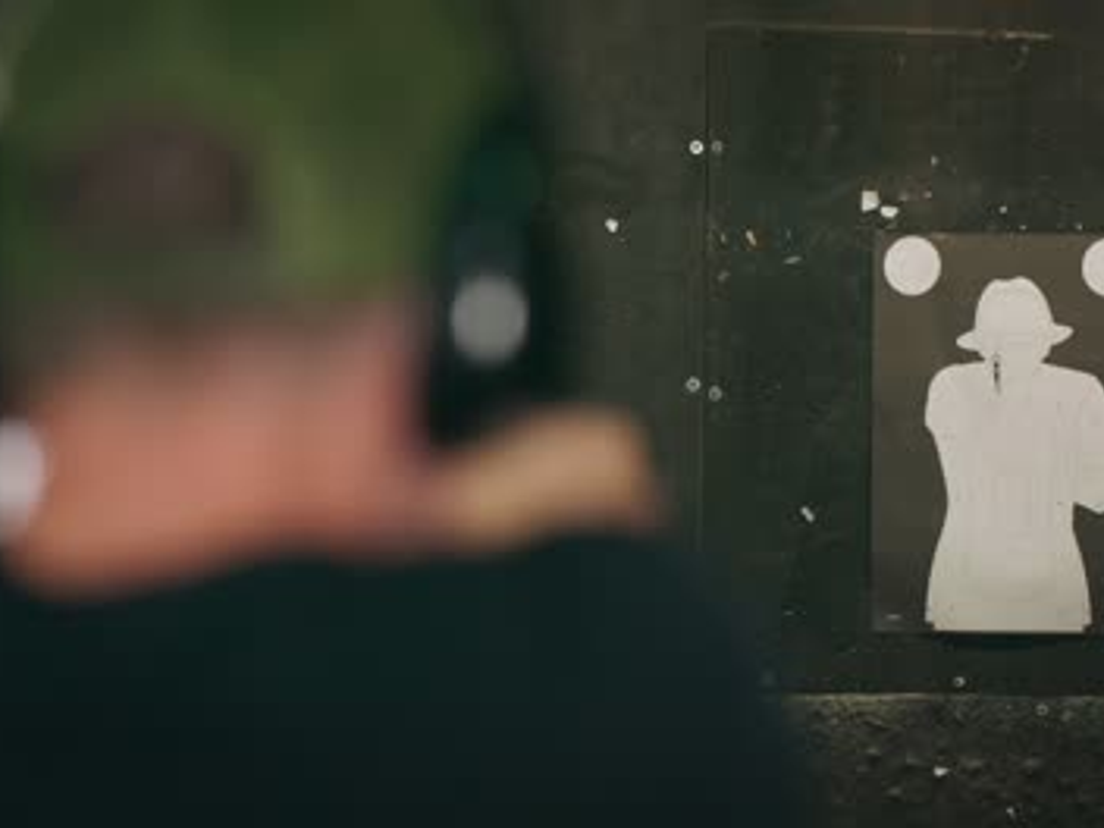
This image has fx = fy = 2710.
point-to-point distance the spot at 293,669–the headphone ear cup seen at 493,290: 14 centimetres
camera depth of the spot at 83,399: 88 centimetres
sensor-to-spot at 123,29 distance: 88 centimetres
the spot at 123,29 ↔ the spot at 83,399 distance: 12 centimetres
